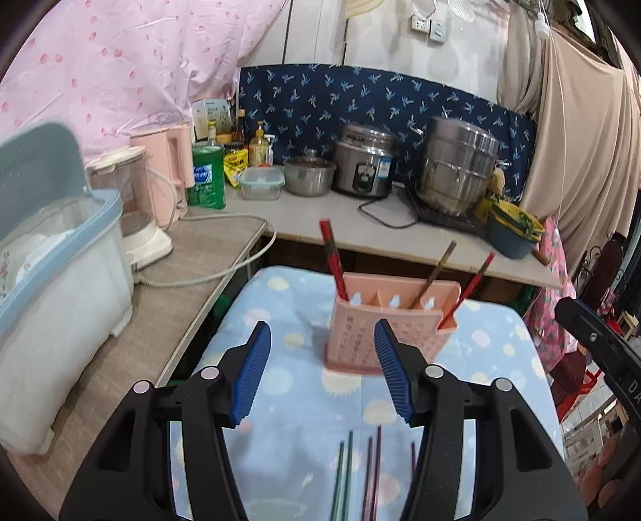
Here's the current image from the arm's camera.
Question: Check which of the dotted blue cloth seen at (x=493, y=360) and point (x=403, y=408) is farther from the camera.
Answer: the dotted blue cloth seen at (x=493, y=360)

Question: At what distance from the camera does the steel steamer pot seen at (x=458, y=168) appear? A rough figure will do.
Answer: 0.64 metres

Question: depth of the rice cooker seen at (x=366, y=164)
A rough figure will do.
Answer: 0.78 metres

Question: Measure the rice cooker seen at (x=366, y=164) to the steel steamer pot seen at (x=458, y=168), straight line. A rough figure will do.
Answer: 0.31 metres

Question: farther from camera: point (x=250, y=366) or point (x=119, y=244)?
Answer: point (x=119, y=244)

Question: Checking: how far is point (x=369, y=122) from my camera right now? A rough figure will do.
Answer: 0.94 metres

